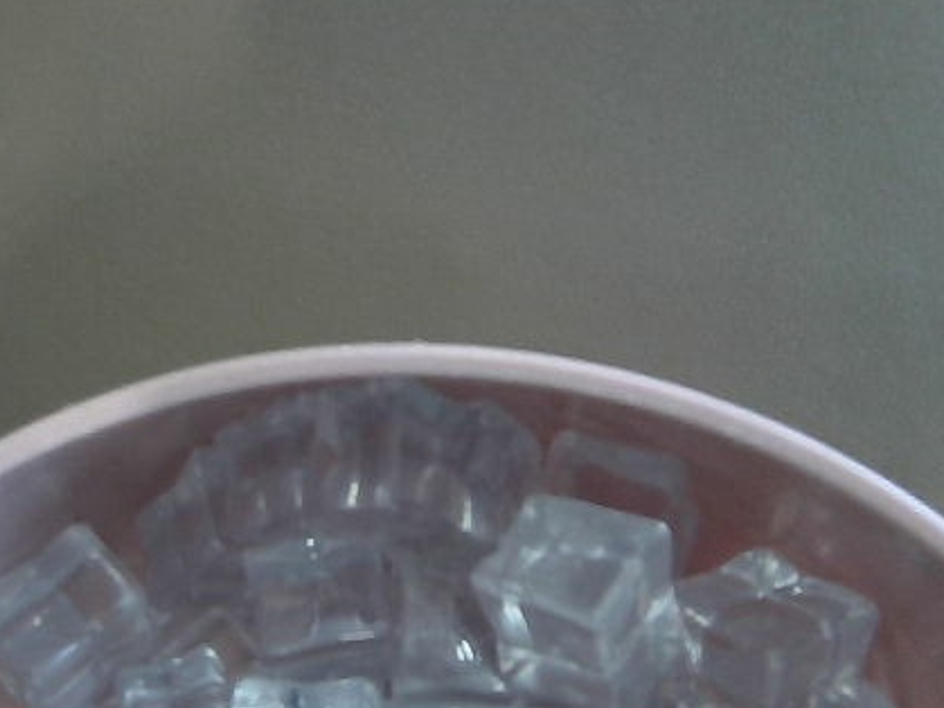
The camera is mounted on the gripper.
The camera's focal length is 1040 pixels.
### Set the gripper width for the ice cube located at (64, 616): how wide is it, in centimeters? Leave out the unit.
2.7

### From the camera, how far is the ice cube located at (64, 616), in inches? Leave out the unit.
6.9

